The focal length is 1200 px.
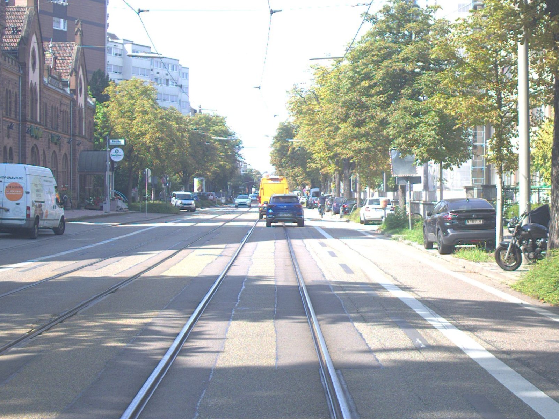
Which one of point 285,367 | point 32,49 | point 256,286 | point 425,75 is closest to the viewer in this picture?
point 285,367

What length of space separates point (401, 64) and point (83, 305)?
35.4 m

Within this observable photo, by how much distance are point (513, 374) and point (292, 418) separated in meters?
2.78

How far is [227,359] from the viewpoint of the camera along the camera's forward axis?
10.9 metres

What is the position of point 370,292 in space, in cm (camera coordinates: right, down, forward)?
(137, 125, 1810)

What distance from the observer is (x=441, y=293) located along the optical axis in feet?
60.9

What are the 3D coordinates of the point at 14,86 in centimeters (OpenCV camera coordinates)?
(-1394, -645, 6292)

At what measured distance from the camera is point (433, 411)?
8.19 m

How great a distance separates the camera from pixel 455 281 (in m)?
21.5

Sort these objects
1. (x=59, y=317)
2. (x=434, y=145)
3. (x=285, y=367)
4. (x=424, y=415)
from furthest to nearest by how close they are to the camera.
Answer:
(x=434, y=145)
(x=59, y=317)
(x=285, y=367)
(x=424, y=415)

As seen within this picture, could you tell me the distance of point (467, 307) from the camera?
626 inches

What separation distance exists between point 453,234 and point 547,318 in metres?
17.7

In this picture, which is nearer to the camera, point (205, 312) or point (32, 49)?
point (205, 312)

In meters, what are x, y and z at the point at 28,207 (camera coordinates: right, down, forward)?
(-8.64, -0.08, 41.31)

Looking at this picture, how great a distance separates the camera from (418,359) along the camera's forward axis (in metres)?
10.8

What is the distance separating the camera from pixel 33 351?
11.2 meters

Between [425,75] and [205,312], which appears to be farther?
[425,75]

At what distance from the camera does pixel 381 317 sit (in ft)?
46.6

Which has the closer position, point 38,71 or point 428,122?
point 428,122

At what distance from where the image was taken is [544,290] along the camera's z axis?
761 inches

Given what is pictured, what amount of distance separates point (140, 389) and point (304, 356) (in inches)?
91.9

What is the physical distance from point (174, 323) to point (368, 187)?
6544 cm

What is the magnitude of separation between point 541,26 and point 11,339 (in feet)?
50.9
